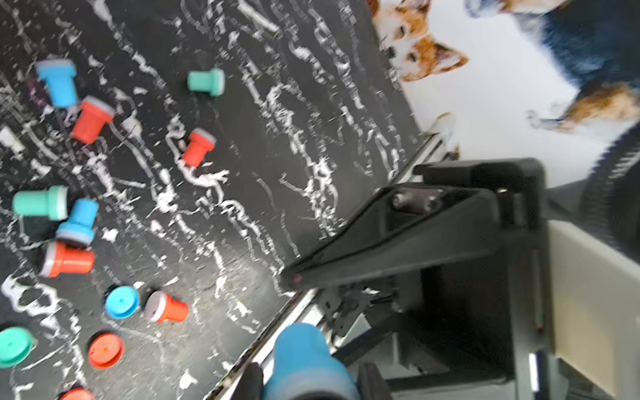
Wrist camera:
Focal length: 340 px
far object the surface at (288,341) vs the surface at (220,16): surface at (220,16)
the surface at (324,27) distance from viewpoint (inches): 20
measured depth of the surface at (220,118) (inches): 15
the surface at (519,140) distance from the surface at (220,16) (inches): 20
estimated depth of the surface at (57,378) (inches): 11
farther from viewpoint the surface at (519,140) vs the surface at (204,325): surface at (519,140)
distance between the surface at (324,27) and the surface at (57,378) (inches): 19
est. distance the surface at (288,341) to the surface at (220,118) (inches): 13
